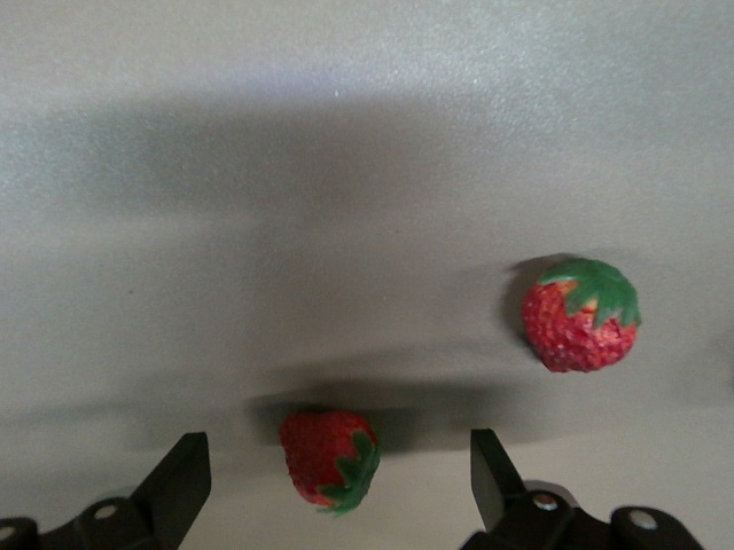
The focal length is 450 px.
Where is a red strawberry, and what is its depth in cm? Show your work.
Location: (333, 449)
Opposite edges: (328, 411), (332, 511)
Apparent size = √((332 - 328)² + (511 - 411)²) = 100 px
Actual size ≈ 3.3 cm
Distance = focal length · actual size / apparent size = 450 · 3.3 / 100 = 14.8 cm
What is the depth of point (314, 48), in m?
0.120
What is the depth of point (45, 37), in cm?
11.9
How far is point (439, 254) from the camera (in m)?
0.140
